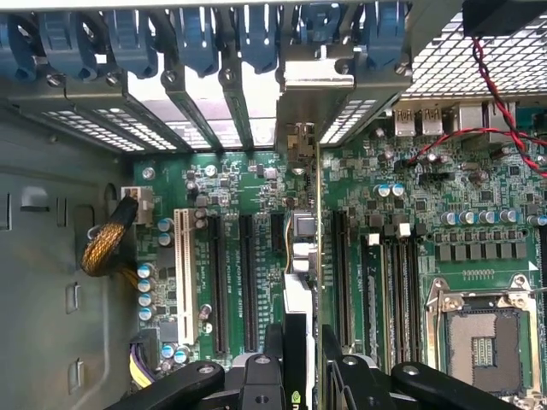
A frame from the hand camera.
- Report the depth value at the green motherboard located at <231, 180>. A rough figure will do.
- 228 millimeters
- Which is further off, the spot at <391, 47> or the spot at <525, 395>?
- the spot at <525, 395>
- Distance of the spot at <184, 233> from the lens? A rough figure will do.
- 213 millimeters
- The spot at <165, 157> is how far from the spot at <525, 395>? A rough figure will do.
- 292 millimeters
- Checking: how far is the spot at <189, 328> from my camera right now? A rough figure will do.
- 213 millimeters
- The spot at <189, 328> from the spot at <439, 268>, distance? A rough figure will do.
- 171 millimeters
